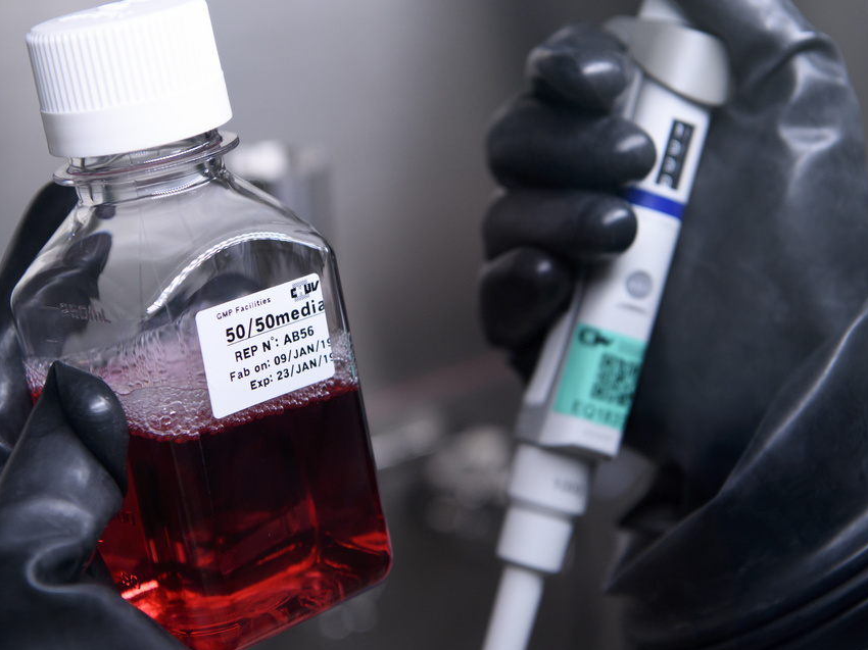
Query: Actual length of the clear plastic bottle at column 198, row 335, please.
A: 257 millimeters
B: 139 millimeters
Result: B: 139 millimeters
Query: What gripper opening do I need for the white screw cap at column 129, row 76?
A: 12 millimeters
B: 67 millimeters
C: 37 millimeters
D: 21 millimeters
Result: C: 37 millimeters
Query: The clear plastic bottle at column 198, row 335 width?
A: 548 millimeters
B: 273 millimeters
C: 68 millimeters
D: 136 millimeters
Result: C: 68 millimeters
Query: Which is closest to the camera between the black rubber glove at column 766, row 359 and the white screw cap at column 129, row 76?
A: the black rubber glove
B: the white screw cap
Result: B: the white screw cap
